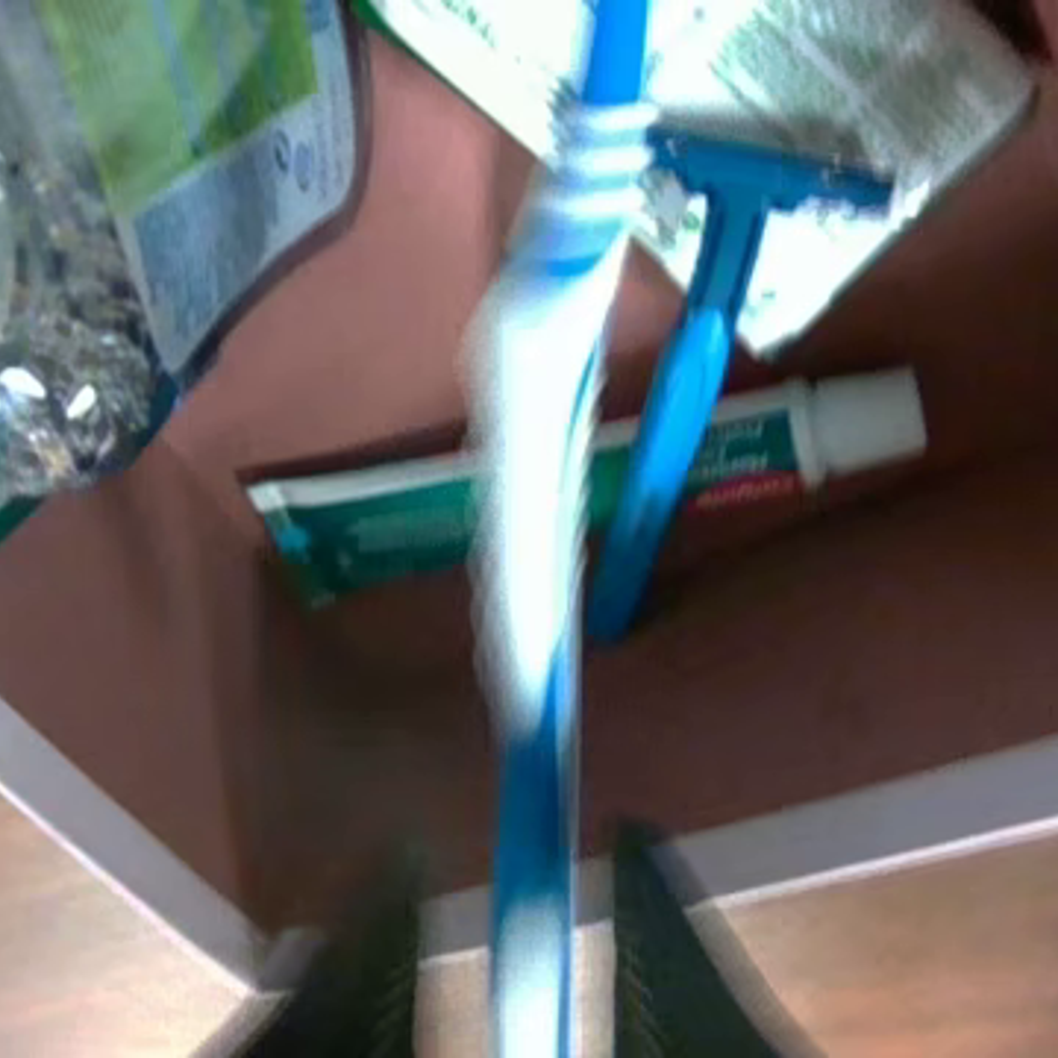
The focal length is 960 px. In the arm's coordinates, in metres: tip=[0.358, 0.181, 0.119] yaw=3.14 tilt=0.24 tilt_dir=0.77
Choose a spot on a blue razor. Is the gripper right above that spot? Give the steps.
Blue razor: at (756, 180)
Where the gripper would land: (599, 364)
Gap right in the image ≈ 0.023 m
Gap up in the image ≈ 0.046 m
Image right, in the arm's axes = (cos(yaw), sin(yaw)) = (cos(3.14), sin(3.14)) = (-1.000, 0.002)
Image up, in the arm's axes = (-sin(yaw), cos(yaw)) = (-0.002, -1.000)
Move = gap right * image right + gap up * image up = 0.023 * (-1.000, 0.002) + 0.046 * (-0.002, -1.000) = (-0.023, -0.046) m
New position = tip + move = (0.358, 0.181) + (-0.023, -0.046) = (0.335, 0.135) m
Distance to move = sqrt((-0.023)^2 + (-0.046)^2) = 0.051 m
Lined up (within 0.02 m)? 0.051 >= 0.02, so no
